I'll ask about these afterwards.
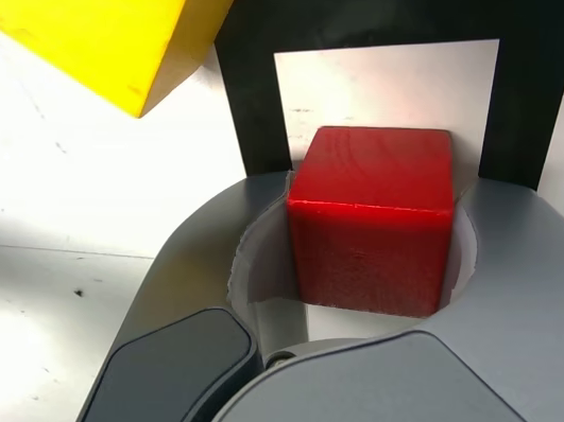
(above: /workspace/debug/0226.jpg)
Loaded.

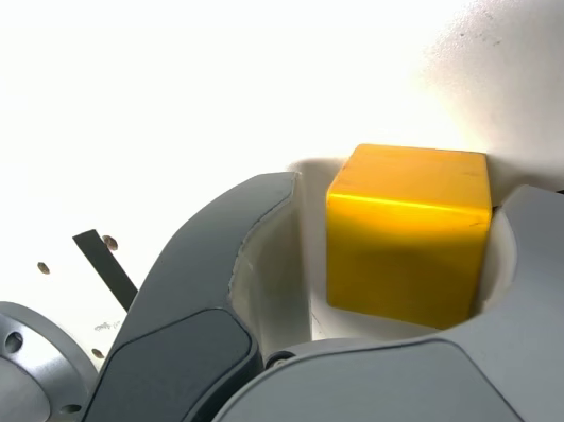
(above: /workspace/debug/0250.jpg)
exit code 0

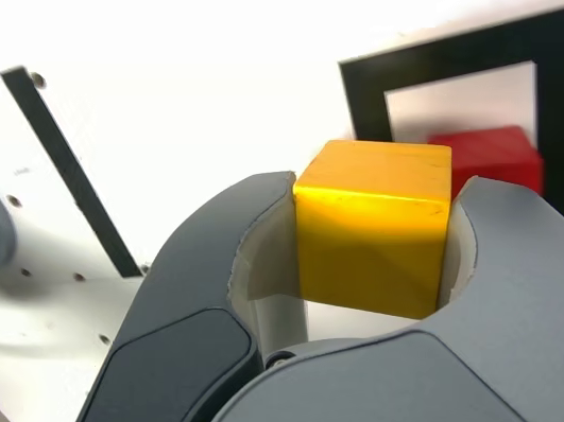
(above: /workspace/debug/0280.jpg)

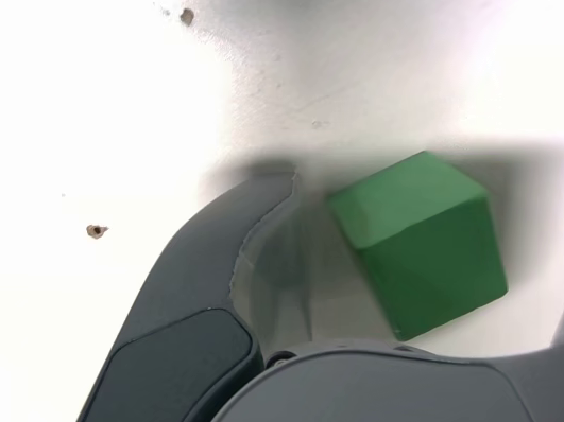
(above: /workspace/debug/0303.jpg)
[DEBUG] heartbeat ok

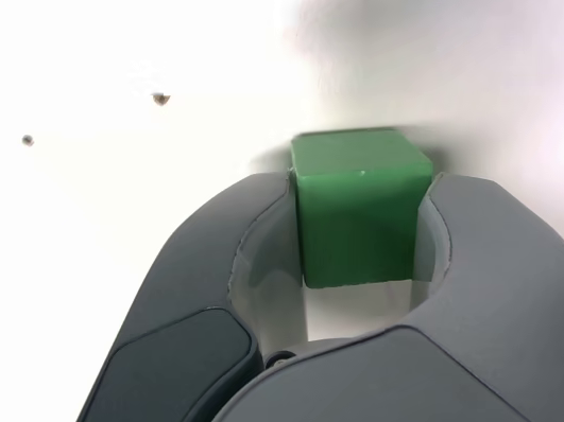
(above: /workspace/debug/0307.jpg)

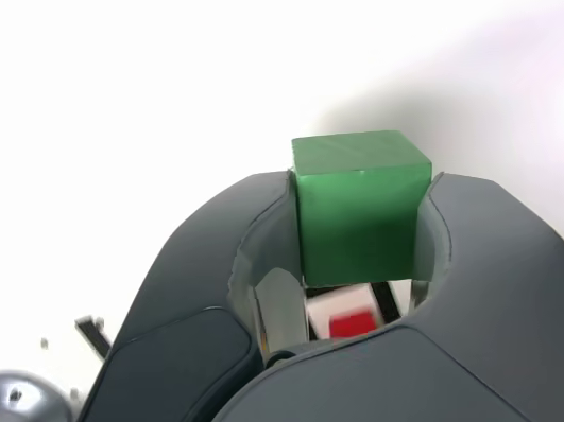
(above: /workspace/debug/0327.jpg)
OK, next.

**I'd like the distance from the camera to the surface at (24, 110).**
It's about 317 mm away.

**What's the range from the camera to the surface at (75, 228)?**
Its depth is about 355 mm.

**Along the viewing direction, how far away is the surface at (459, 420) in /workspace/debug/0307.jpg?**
Approximately 50 mm.

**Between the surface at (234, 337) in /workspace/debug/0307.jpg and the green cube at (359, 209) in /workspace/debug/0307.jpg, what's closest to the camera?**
Closer: the surface at (234, 337) in /workspace/debug/0307.jpg

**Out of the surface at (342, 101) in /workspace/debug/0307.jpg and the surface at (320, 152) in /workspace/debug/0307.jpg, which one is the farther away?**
I think the surface at (342, 101) in /workspace/debug/0307.jpg.

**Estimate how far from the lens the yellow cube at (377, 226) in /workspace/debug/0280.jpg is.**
Roughly 103 mm.

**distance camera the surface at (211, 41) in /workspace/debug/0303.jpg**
Somewhere near 120 mm.

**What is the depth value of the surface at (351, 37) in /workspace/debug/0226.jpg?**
Roughly 114 mm from the viewpoint.

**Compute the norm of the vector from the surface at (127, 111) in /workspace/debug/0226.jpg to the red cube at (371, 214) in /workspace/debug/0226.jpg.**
I get 63 mm.

